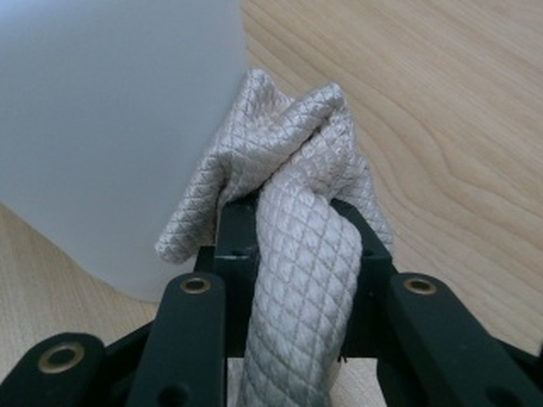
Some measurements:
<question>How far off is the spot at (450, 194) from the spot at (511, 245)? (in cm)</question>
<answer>A string stretched from the spot at (511, 245) to the spot at (450, 194) would measure 3.0 centimeters.</answer>
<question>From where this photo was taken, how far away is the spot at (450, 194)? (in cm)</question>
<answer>From the viewpoint of this photo, the spot at (450, 194) is 16.4 centimeters away.</answer>
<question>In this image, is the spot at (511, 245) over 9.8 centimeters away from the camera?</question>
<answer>yes</answer>
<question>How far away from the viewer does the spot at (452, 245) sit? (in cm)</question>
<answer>The z-distance from the camera to the spot at (452, 245) is 15.2 centimeters.</answer>
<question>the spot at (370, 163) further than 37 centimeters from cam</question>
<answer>no</answer>
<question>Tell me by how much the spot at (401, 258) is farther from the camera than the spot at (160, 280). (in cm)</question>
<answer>The depth of the spot at (401, 258) minus the depth of the spot at (160, 280) comes out to 2.5 centimeters.</answer>
